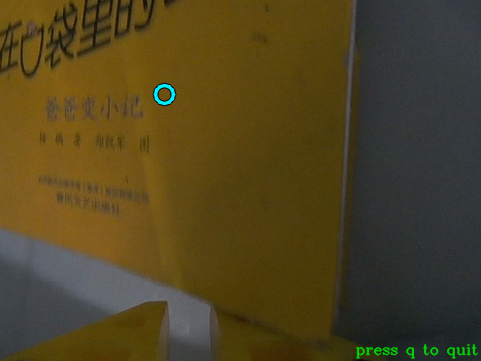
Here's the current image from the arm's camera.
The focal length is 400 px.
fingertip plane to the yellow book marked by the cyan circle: 0.7 in
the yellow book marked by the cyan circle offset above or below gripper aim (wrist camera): up by 1.9 in
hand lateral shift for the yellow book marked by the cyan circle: left by 0.2 in
